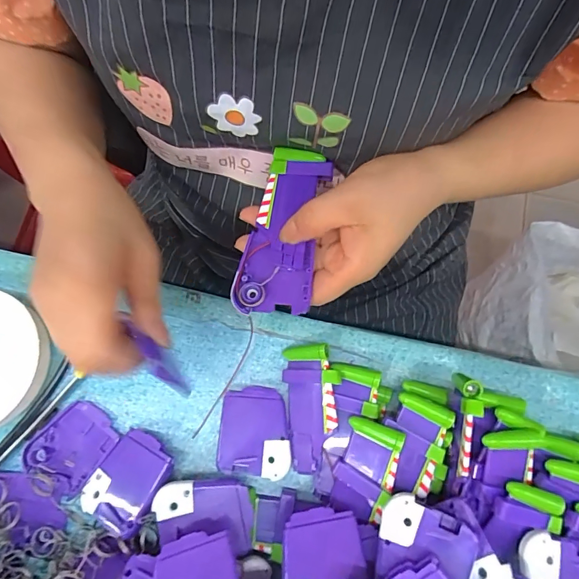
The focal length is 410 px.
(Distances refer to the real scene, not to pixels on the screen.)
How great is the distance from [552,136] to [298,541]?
0.33 metres

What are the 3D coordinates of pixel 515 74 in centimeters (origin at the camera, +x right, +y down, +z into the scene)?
(12.7, -12.2, 23.4)

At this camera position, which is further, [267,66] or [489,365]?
[489,365]

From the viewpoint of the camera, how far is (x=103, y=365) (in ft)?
0.75

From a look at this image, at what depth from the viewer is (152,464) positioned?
28.4 centimetres

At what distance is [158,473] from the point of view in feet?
0.92

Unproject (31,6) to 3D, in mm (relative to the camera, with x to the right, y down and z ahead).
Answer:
(-174, -191, 272)

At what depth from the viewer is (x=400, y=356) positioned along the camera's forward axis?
32.7 cm

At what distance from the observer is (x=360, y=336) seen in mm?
333

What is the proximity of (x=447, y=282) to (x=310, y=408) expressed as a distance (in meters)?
0.30

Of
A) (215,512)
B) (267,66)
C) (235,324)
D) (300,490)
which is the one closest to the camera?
(267,66)

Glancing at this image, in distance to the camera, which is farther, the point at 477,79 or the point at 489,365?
the point at 489,365

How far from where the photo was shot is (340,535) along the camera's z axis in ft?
0.83

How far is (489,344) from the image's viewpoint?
728 mm

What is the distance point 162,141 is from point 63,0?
0.10m

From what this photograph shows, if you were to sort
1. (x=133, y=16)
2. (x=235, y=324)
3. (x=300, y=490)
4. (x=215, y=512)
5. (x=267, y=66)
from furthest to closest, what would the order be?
(x=235, y=324), (x=300, y=490), (x=215, y=512), (x=267, y=66), (x=133, y=16)

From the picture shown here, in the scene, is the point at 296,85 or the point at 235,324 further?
the point at 235,324

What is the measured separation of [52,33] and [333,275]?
0.898ft

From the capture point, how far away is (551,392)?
323mm

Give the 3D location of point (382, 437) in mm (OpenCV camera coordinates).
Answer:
(62, 98, 274)

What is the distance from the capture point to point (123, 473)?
11.29 inches

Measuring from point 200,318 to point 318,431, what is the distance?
0.13 metres

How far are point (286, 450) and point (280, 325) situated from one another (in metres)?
0.09
